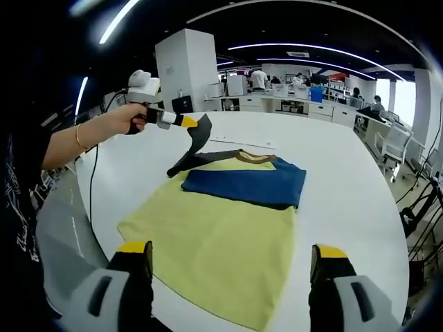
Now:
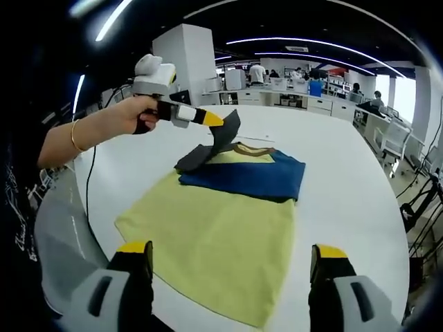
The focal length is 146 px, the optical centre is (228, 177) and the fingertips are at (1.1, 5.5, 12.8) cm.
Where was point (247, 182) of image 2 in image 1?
[249, 189]
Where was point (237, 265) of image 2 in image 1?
[238, 271]
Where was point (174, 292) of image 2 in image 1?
[176, 295]
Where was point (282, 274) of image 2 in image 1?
[282, 279]
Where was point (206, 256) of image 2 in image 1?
[208, 261]
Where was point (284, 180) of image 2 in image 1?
[285, 187]
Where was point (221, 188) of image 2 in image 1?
[222, 195]
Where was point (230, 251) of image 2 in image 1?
[231, 256]
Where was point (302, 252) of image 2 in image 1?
[302, 257]
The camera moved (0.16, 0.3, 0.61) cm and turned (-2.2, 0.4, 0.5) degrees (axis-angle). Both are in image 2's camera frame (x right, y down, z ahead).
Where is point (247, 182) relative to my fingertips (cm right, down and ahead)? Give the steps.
Match in image 1: (249, 189)
Lens distortion: small
Corrected for the turn = (249, 189) rotated by (2.2, -0.4, -0.5) degrees = (248, 183)
Parallax in x = 248 - 247 = 1 px, too small to triangulate
Depth by eye ≈ 32.8 cm
Right of the camera ≈ 4.3 cm
Down from the camera ≈ 1.3 cm
Offset = (right, down, depth) - fingertips = (4.3, 1.3, 32.8) - (1.1, 5.5, 12.8) = (3.2, -4.2, 20.0) cm
Would the fingertips close on that exact spot? no
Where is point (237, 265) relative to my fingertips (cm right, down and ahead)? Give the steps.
Match in image 1: (238, 271)
Lens distortion: too large to triangulate
Depth by eye ≈ 19.0 cm
Right of the camera ≈ 1.2 cm
Down from the camera ≈ 13.3 cm
Offset = (right, down, depth) - fingertips = (1.2, 13.3, 19.0) - (1.1, 5.5, 12.8) = (0.1, 7.8, 6.2) cm
Would the fingertips close on that exact spot? no
